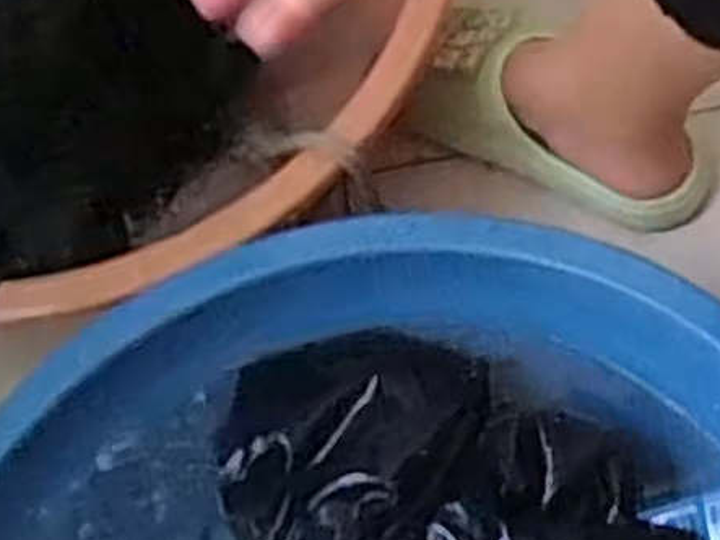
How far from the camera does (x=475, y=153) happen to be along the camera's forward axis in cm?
81.8

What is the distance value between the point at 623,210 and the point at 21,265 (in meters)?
0.364

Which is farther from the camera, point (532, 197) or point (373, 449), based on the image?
point (532, 197)

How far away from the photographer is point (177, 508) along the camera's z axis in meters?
0.646

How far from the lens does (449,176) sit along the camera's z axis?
82.1cm

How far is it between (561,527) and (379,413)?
0.376 ft

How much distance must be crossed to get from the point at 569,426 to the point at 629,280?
0.082 m

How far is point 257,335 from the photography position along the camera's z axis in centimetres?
65.5

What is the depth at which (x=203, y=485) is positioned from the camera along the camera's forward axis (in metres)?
0.650

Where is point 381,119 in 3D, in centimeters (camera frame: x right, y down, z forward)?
(1.3, -8.1, 65.9)

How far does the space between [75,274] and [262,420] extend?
128 millimetres

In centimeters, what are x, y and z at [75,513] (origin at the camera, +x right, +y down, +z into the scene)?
(-14.2, 12.6, 64.9)

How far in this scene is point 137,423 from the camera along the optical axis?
0.662 m

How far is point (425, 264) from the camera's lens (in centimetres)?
63.3

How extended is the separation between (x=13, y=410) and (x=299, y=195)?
0.178m

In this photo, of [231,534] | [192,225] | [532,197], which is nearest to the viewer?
[231,534]

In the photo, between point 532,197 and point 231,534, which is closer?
point 231,534

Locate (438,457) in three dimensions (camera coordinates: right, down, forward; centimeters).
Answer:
(4.0, 9.6, 61.0)

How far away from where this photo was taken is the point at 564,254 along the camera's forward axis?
61.0 centimetres

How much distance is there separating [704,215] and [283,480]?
336 mm

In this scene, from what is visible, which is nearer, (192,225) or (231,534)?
(231,534)

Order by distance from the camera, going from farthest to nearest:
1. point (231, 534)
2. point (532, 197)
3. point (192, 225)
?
point (532, 197) → point (192, 225) → point (231, 534)

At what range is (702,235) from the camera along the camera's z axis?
76.6 centimetres
